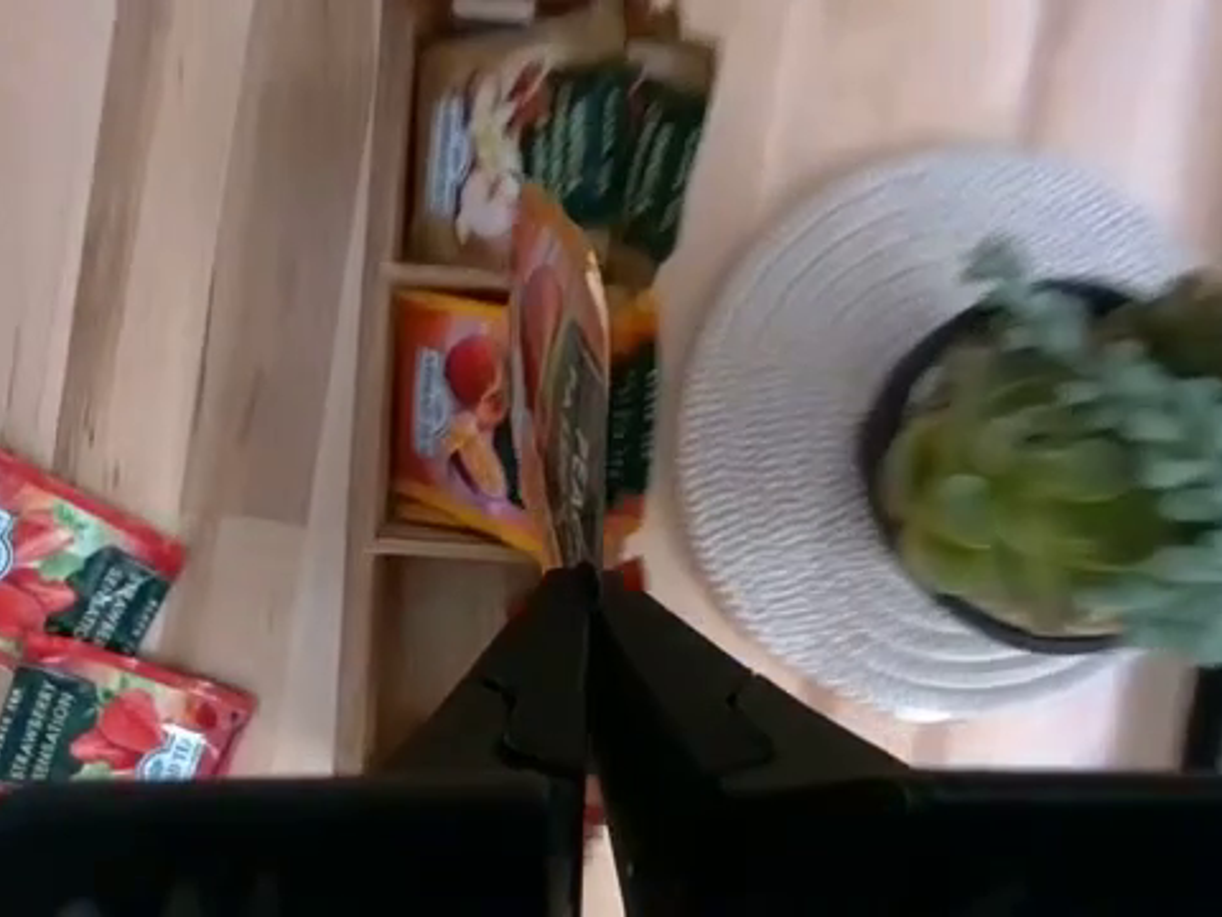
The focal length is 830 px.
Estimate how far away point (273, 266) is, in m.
0.276
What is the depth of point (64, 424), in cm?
27.5
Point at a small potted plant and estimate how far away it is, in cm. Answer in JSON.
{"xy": [1088, 444], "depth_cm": 19.7}
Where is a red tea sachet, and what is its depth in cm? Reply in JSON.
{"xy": [39, 564], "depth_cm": 27.0}
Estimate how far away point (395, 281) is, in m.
0.231
